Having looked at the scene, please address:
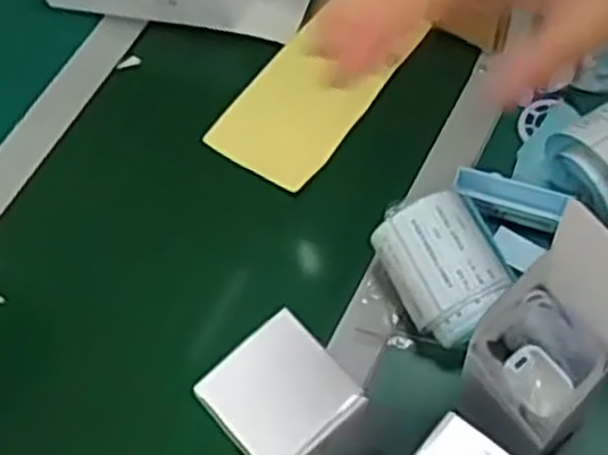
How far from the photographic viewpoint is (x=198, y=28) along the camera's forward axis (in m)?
0.793

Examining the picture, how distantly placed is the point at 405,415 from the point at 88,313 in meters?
0.326

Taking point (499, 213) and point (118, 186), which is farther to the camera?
point (118, 186)

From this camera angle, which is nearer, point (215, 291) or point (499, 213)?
point (499, 213)

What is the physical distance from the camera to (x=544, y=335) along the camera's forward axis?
0.487 m

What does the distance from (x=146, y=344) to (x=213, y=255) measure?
103 millimetres

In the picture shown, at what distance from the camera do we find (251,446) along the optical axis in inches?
18.00

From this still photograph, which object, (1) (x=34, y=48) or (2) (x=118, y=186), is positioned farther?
(1) (x=34, y=48)

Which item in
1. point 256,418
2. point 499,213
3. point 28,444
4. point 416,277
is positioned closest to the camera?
point 256,418

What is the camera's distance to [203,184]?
31.21 inches

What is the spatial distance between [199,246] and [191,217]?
2.9 cm

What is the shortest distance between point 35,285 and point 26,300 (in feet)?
0.049

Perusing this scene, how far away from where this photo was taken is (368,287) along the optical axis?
0.662 m

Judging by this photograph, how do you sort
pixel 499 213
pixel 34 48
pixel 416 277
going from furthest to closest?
pixel 34 48 > pixel 499 213 > pixel 416 277

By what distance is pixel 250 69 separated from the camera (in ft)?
2.618

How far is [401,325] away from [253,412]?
0.681ft

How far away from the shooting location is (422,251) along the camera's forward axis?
592mm

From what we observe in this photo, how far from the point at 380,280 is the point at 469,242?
0.094 metres

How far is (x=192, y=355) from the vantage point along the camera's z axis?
800 millimetres

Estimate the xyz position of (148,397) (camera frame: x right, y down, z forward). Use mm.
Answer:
(-144, 160, 791)

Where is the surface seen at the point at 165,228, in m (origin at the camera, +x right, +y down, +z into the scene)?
(-0.128, 0.001, 0.788)

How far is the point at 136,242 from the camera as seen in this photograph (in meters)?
0.784

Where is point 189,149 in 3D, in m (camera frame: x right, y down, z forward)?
(-0.107, -0.074, 0.796)
